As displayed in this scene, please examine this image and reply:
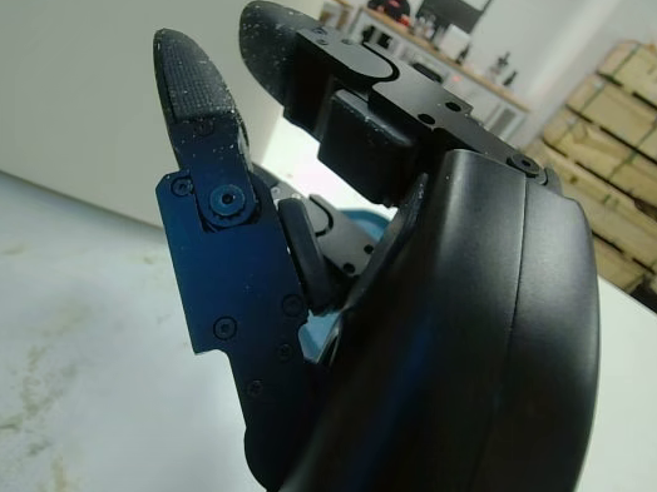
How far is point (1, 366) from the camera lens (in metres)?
0.146

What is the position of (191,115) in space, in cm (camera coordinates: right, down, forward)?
(-2.8, -2.7, 7.7)

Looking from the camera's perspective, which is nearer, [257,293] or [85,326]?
[257,293]

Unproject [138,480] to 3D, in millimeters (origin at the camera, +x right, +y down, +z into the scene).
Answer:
(-70, 87, 141)

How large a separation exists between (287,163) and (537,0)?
133.71 inches

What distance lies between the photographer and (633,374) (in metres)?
0.377

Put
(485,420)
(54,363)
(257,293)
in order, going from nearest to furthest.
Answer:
(485,420)
(257,293)
(54,363)

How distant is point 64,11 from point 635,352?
1.864ft

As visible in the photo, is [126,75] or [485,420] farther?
[126,75]

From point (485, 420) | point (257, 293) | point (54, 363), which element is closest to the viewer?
point (485, 420)

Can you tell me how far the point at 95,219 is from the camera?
0.220 meters

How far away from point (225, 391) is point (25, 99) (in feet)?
0.569

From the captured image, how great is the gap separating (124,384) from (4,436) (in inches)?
1.64

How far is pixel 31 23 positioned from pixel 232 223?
0.568 ft

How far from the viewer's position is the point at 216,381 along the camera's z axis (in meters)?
0.184

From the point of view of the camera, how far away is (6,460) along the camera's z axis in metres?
0.127

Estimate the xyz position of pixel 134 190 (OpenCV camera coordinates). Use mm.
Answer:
(-109, -31, 213)

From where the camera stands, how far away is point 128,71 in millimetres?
178

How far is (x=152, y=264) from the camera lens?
215mm

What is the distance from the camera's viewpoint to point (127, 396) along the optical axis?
160 millimetres

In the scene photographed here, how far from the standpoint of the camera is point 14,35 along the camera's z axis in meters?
0.167

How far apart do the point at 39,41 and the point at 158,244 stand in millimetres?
113
